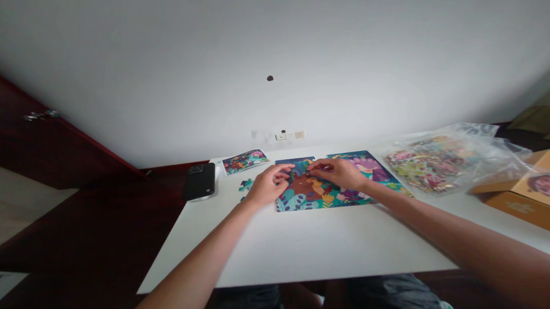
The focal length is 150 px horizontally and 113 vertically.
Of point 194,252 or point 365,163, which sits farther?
point 365,163

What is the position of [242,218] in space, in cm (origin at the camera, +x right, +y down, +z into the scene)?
(-6.5, 16.9, 31.0)

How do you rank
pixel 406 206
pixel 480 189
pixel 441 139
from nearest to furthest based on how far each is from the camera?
pixel 406 206, pixel 480 189, pixel 441 139

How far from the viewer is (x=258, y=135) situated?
58.05 inches

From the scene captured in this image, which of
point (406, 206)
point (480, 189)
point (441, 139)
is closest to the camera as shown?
point (406, 206)

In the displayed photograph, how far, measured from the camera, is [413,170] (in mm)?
375

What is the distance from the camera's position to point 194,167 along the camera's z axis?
51.7 cm

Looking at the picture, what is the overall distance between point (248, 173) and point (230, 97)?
3.679ft

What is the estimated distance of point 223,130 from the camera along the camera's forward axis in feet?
5.236

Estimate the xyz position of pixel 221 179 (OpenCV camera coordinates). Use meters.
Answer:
(-0.170, 0.106, 0.504)

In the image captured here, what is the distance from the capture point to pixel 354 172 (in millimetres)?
333

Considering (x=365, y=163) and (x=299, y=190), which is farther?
(x=365, y=163)

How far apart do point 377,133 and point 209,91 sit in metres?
1.590

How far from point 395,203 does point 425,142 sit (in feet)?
1.042

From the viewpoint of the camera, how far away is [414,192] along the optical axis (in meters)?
0.338

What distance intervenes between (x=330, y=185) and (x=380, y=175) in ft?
0.450

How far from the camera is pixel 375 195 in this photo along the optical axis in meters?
0.304

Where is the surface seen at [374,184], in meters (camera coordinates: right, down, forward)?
(0.201, 0.080, 0.306)

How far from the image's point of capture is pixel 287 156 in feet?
5.184

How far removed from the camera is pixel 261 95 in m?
1.217

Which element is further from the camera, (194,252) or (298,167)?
(298,167)

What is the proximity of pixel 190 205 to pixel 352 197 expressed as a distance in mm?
426

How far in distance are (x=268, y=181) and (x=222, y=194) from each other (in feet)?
0.578
